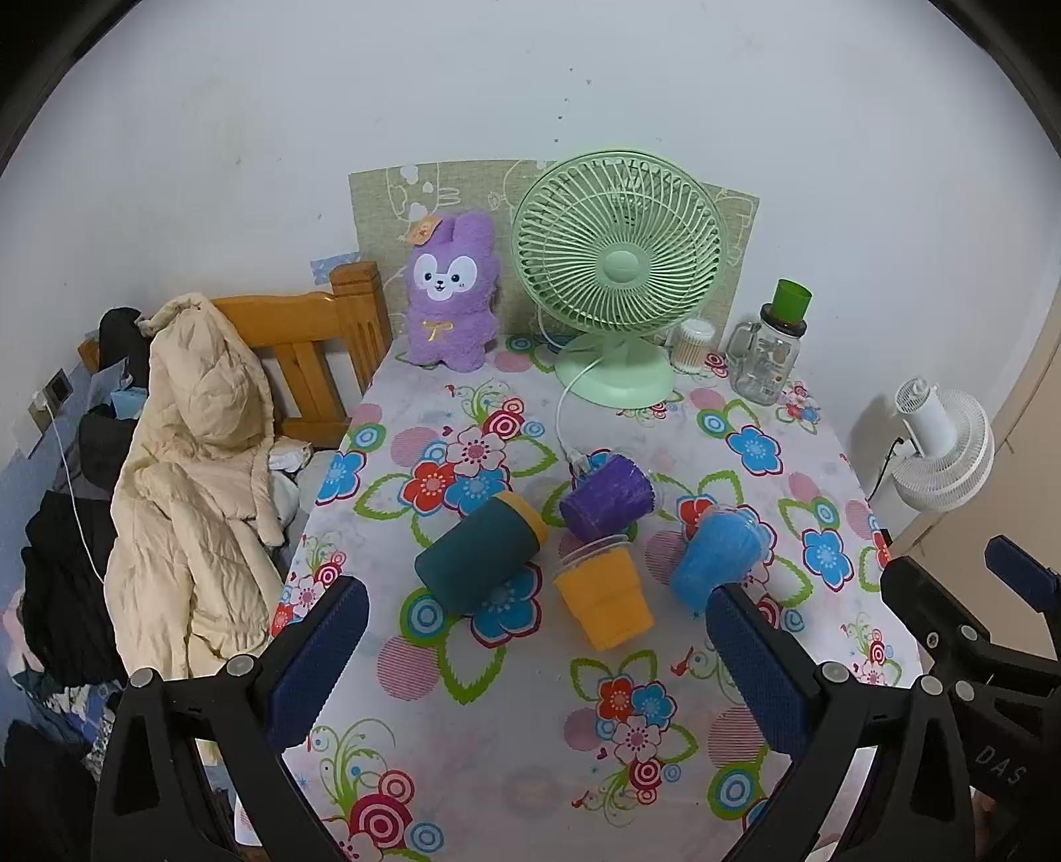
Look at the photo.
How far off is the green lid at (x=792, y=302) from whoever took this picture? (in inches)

17.1 inches

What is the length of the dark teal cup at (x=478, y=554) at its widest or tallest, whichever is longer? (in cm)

11.4 centimeters

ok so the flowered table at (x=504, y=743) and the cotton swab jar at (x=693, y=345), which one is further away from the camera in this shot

the cotton swab jar

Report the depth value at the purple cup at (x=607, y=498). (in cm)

36.1 centimeters

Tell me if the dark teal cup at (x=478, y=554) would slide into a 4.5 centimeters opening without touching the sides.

no

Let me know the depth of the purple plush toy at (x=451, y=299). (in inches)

19.9 inches

